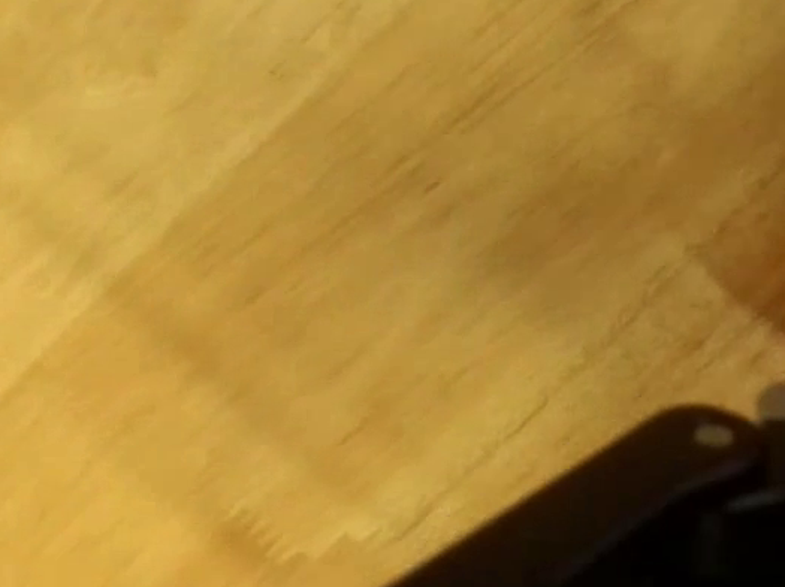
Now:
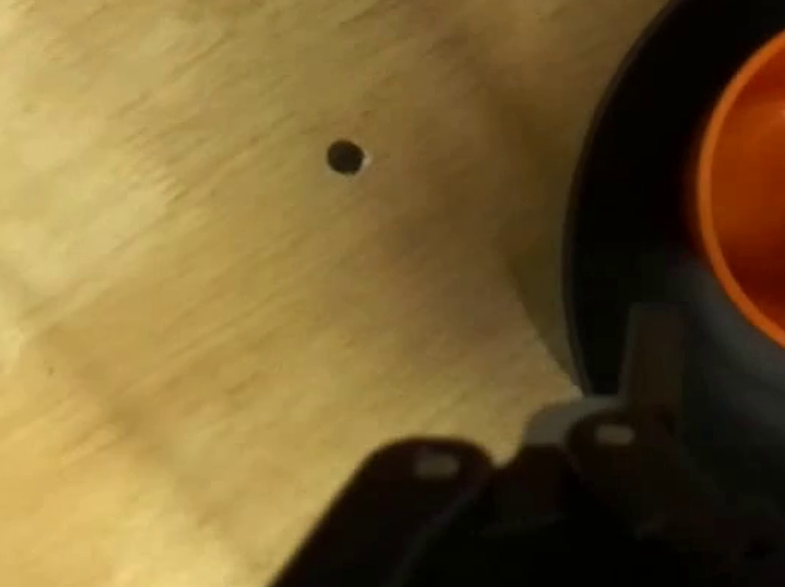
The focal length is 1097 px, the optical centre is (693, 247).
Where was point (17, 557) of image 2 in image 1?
[547, 140]
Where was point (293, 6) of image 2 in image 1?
out of view
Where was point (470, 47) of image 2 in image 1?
out of view
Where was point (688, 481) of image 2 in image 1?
on the gripper
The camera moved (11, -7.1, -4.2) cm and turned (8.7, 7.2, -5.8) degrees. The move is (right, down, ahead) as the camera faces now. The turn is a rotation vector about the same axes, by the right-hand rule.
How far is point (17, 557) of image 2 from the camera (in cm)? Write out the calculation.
Same point in image 1: (547, 140)
Lens distortion: small
With the camera's turn undone = (547, 140) rotated by (-8.7, -7.2, 5.8) degrees = (408, 285)
Disparity in x = 408 - 17 = 391 px
Pixels from centre = 408 - 693 = -285 px
Depth = (focal length * move right - pixels from centre * move ahead) / disparity = (1097 * 11 - (-285) * (-4.2)) / 391 = (12067 - 1197) / 391 = 10870 / 391 = 27.8 cm
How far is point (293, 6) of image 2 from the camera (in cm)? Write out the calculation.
Same point in image 1: out of view, so can't triangulate
Depth by eye ≈ 28.3 cm
